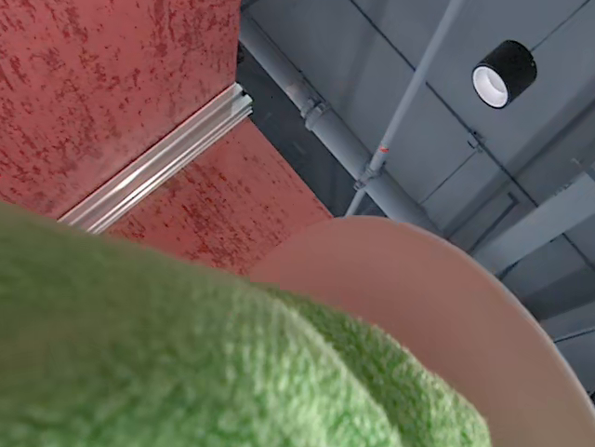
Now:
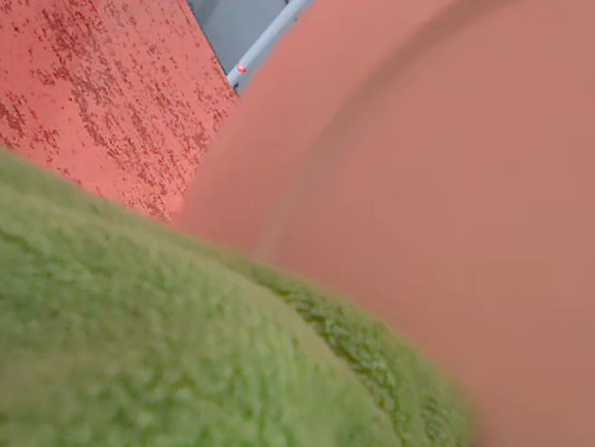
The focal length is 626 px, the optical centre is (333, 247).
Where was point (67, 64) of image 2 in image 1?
[206, 240]
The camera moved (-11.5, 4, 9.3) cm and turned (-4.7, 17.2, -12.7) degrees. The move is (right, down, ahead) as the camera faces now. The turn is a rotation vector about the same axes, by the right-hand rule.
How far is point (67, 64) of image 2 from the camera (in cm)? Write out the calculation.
In image 1: (206, 240)
Lens distortion: small, but non-square pixels can throw off triangulation
Depth by eye ≈ 64.5 cm
